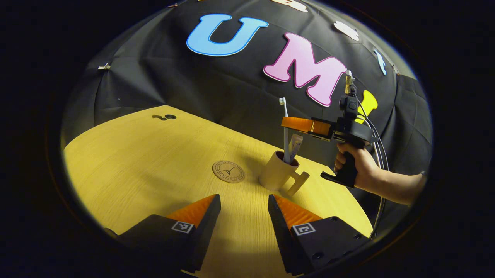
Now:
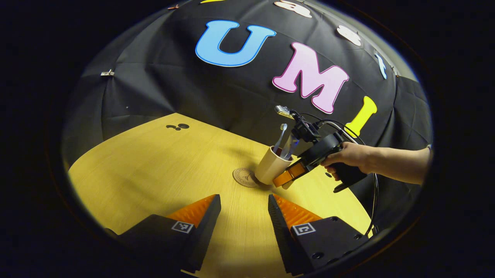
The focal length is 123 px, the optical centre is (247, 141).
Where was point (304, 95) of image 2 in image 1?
[298, 85]
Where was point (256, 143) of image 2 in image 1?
[247, 137]
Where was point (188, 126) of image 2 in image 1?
[175, 117]
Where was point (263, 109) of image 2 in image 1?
[254, 100]
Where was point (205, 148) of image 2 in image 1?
[187, 138]
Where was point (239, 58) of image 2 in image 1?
[229, 47]
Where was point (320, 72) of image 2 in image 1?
[315, 62]
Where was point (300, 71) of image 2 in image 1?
[293, 60]
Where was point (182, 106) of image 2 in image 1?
[172, 98]
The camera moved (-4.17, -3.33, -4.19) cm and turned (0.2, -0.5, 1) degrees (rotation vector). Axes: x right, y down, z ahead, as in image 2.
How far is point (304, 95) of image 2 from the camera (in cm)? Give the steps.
Same point in image 1: (298, 85)
Lens distortion: too large to triangulate
Depth: about 47.9 cm
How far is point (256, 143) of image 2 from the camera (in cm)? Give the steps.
Same point in image 1: (247, 137)
Lens distortion: small
Corrected for the turn = (247, 137) rotated by (-0.2, 0.5, -1) degrees = (248, 137)
Parallax in x = 248 - 256 = -8 px, too small to triangulate
Depth: about 63.8 cm
